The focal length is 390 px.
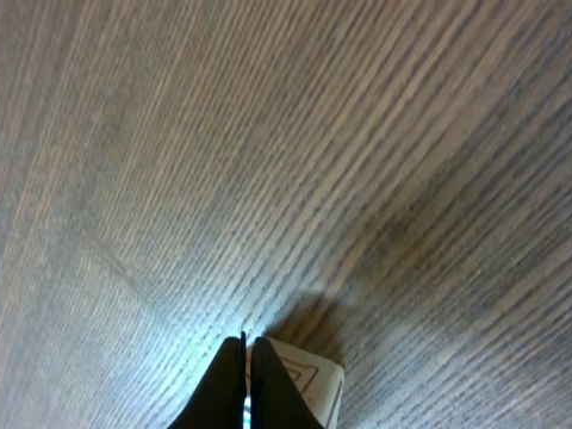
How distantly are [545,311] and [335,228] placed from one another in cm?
5.3

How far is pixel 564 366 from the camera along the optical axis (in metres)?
0.10

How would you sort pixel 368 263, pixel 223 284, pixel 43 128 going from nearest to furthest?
pixel 368 263, pixel 223 284, pixel 43 128

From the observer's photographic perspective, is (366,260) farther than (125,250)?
No

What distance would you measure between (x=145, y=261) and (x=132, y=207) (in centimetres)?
2.2

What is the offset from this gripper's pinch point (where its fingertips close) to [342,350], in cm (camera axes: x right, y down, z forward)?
(2.6, 0.6, 2.4)

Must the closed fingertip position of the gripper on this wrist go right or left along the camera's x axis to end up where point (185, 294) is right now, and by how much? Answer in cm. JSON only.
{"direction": "left", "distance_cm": 2.8}

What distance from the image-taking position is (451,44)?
0.316ft

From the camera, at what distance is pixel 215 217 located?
0.428 ft

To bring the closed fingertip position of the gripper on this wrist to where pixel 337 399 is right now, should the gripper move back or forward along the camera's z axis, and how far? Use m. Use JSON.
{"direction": "forward", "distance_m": 0.021}

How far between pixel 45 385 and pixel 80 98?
148 mm

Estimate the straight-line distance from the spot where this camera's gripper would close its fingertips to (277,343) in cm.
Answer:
3.2

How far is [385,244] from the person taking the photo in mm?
109

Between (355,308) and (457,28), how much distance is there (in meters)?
0.08

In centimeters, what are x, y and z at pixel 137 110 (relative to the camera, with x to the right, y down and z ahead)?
(-5.5, -3.9, 13.8)

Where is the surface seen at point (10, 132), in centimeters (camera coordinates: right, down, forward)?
(-13.3, -3.9, 17.3)

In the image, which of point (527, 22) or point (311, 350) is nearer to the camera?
point (527, 22)

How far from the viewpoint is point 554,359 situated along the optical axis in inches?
3.82

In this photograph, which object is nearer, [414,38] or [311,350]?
[414,38]

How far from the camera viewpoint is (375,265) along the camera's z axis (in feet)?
0.36

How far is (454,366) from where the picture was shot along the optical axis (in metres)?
0.11

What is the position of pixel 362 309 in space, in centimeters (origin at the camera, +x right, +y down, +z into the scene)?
(2.2, 2.7, 11.4)

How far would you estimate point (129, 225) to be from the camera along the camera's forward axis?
147 mm

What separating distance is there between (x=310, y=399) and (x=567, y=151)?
8.7 centimetres

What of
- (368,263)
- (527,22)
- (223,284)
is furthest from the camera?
(223,284)

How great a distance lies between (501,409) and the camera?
10.3cm

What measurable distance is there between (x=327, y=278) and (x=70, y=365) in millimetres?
141
